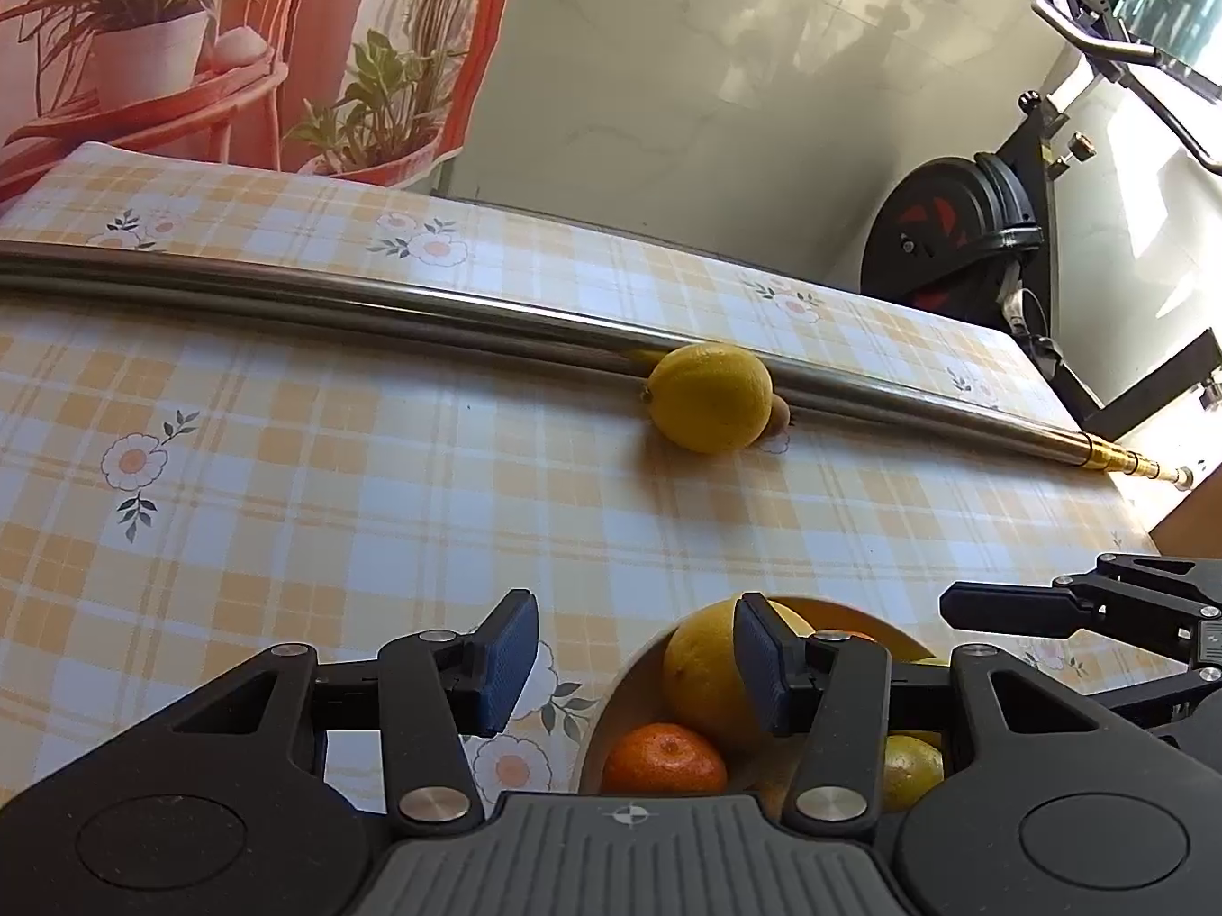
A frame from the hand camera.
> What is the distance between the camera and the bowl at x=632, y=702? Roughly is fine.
21 cm
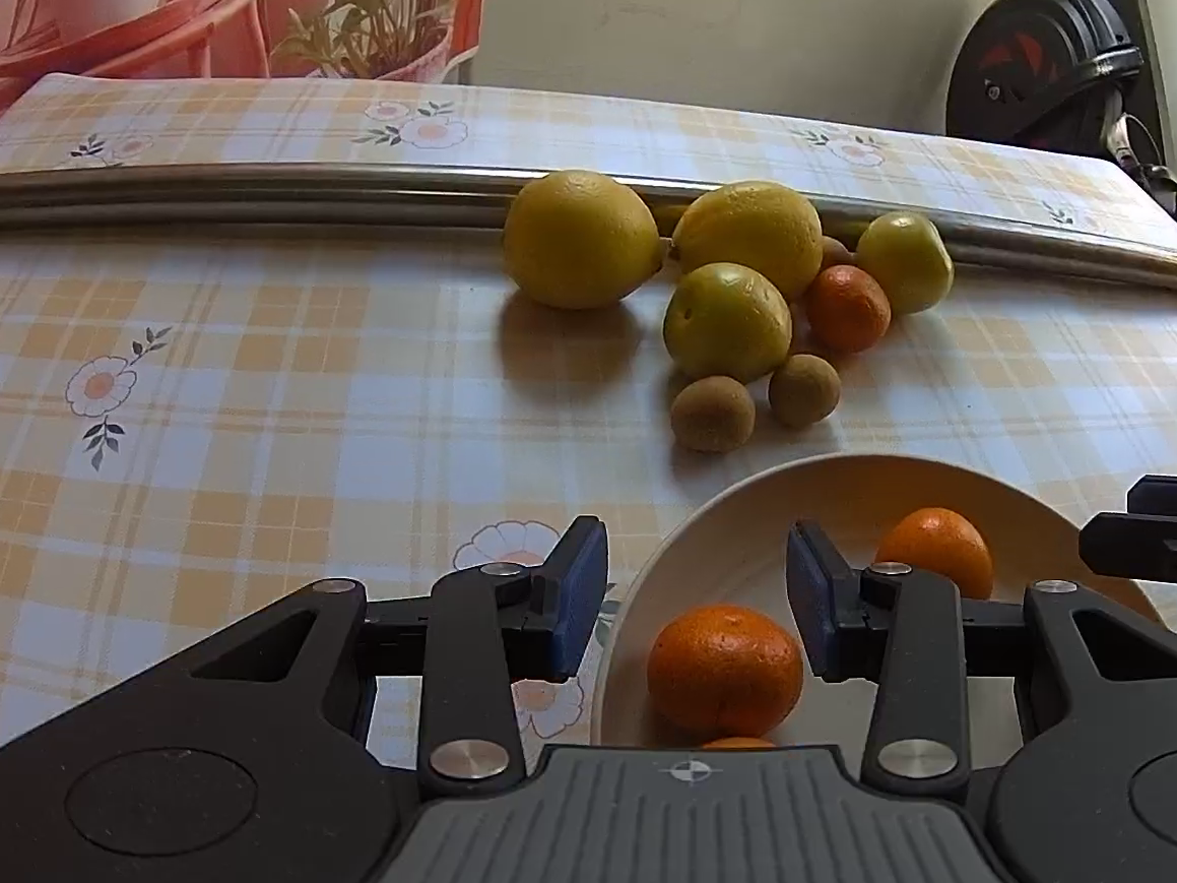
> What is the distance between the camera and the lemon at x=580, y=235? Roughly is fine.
27 cm
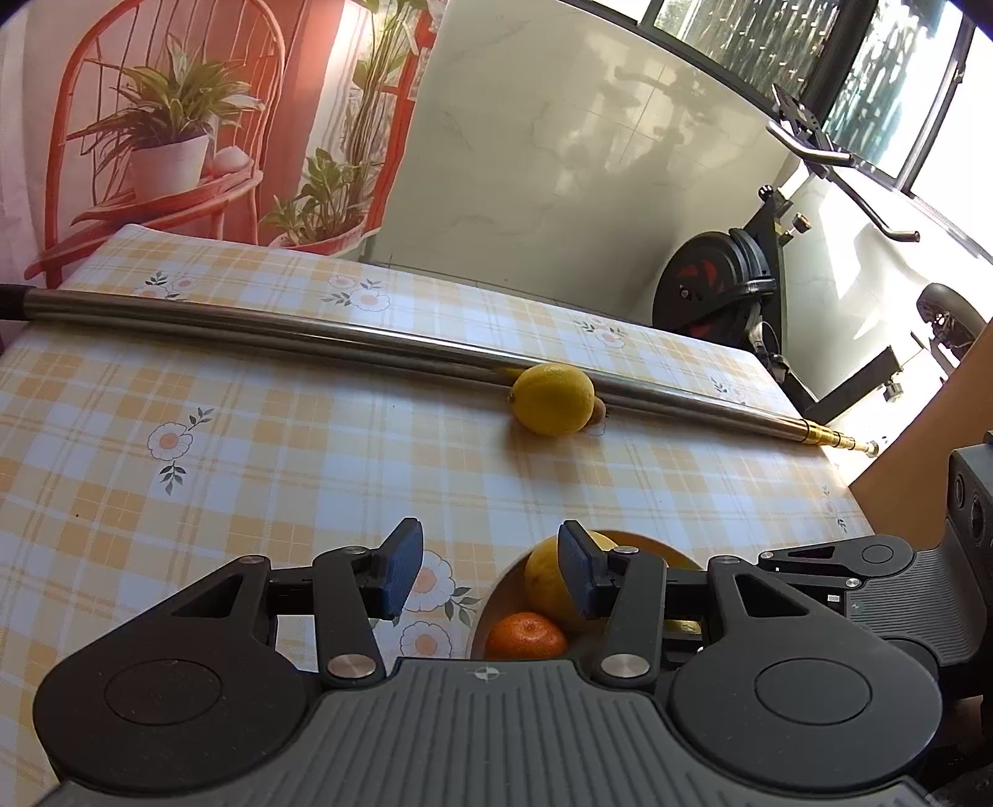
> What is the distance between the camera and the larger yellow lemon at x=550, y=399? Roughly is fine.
32 cm
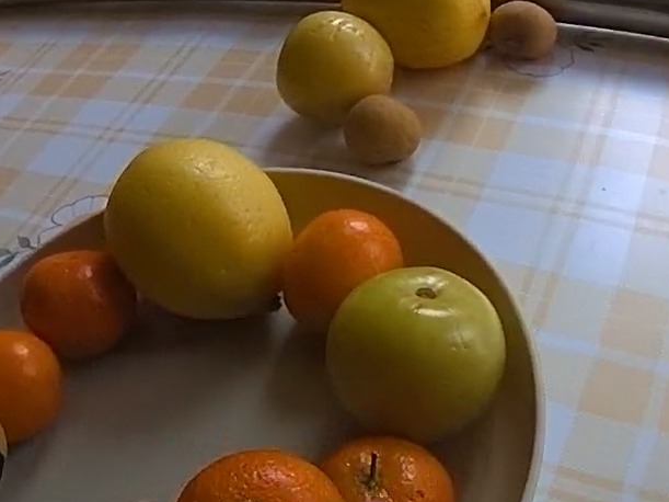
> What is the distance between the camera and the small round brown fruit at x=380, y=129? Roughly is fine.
29 cm
